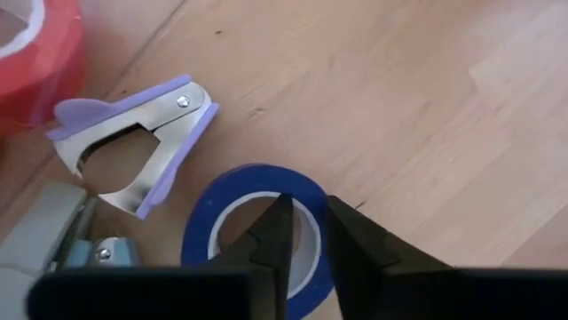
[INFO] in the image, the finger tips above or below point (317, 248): above
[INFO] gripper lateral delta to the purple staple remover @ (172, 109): 5 cm left
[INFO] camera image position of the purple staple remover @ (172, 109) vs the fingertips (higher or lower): higher
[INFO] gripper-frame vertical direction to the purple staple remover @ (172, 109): up
